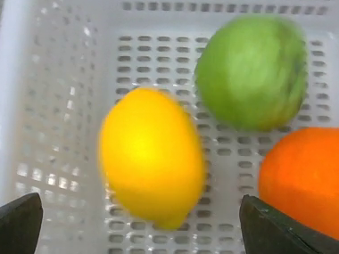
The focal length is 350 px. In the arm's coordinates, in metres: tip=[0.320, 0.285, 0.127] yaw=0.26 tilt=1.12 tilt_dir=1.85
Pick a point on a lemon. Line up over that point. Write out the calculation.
Lemon: at (152, 156)
Spot straight below the gripper: (145, 215)
Error right in the picture ≈ 0.005 m
Error up in the picture ≈ 0.029 m
Picture right, in the arm's axes = (cos(yaw), sin(yaw)) = (cos(0.26), sin(0.26)) = (0.966, 0.257)
Picture up, in the arm's axes = (-sin(yaw), cos(yaw)) = (-0.257, 0.966)
Move = error right · picture right + error up · picture up = 0.005 · (0.966, 0.257) + 0.029 · (-0.257, 0.966) = (-0.003, 0.029) m
Target = tip + move = (0.320, 0.285) + (-0.003, 0.029) = (0.317, 0.314) m
Distance to move = √((-0.003)² + 0.029²) = 0.029 m
Lined up before moving (within 0.02 m)? 0.029 ≥ 0.02, so no
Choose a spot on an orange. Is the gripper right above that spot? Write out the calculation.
Orange: at (325, 183)
Spot straight below the gripper: (145, 215)
Error right in the picture ≈ 0.102 m
Error up in the picture ≈ 0.019 m
Picture right, in the arm's axes = (cos(yaw), sin(yaw)) = (cos(0.26), sin(0.26)) = (0.966, 0.257)
Picture up, in the arm's axes = (-sin(yaw), cos(yaw)) = (-0.257, 0.966)
Move = error right · picture right + error up · picture up = 0.102 · (0.966, 0.257) + 0.019 · (-0.257, 0.966) = (0.094, 0.045) m
Target = tip + move = (0.320, 0.285) + (0.094, 0.045) = (0.414, 0.330) m
Distance to move = √(0.094² + 0.045²) = 0.104 m
Lined up (within 0.02 m)? 0.104 ≥ 0.02, so no
